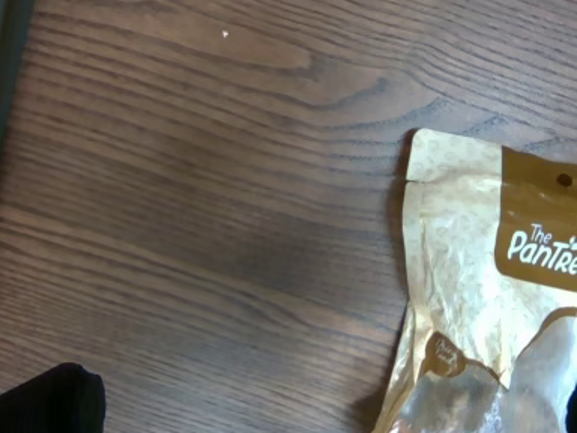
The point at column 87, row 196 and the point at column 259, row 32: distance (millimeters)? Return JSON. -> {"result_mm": 123}
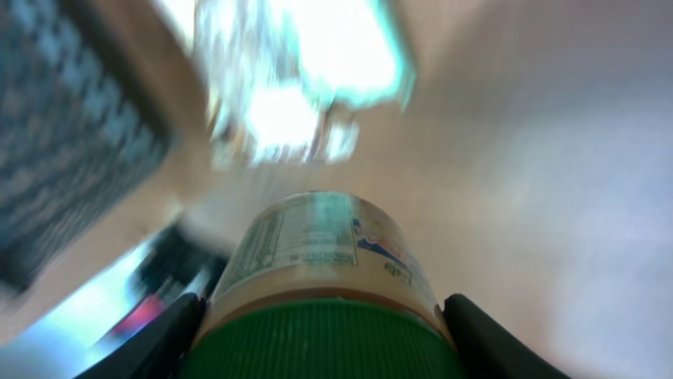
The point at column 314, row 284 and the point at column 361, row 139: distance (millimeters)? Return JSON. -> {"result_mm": 219}
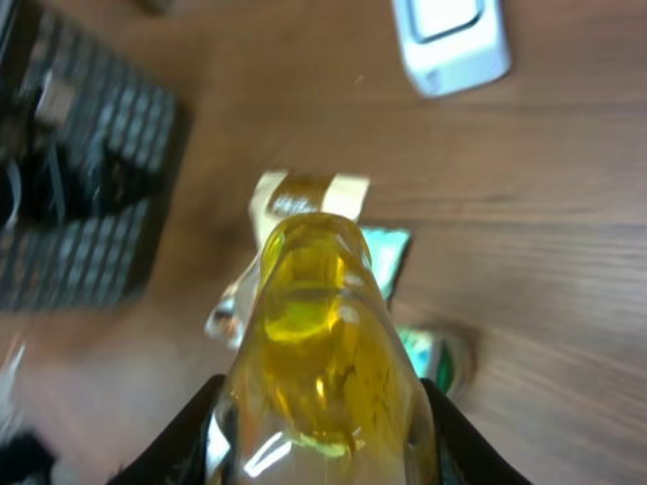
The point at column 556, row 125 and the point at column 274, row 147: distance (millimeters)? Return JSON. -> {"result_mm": 345}
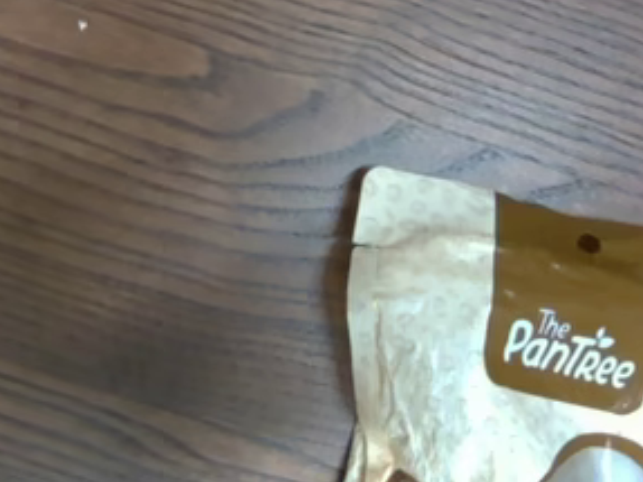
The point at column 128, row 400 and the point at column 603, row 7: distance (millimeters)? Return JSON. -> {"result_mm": 210}
